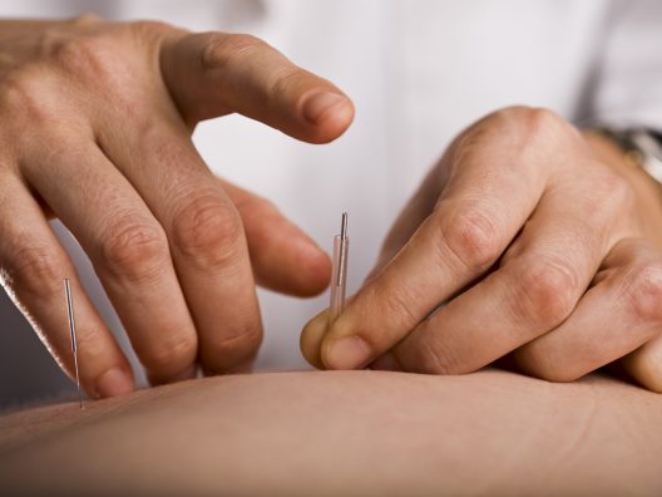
<question>How far away from the viewer does the acupuncture needle near (73, 339) sit?</question>
<answer>Around 42.9 cm.</answer>
<question>What distance separates the spot at (122, 111) from the camera?</question>
<answer>I'd say 43.9 cm.</answer>
<question>In this picture, how far from the camera is the spot at (473, 308)?</question>
<answer>40.2 cm or so.</answer>
<question>Tell me the distance between the acupuncture needle near (73, 339) and the spot at (122, 111).</question>
<answer>Roughly 7.8 cm in a straight line.</answer>
<question>Please tell me the depth of the spot at (171, 176) as seen from the camera.</question>
<answer>It's about 42.8 cm away.</answer>
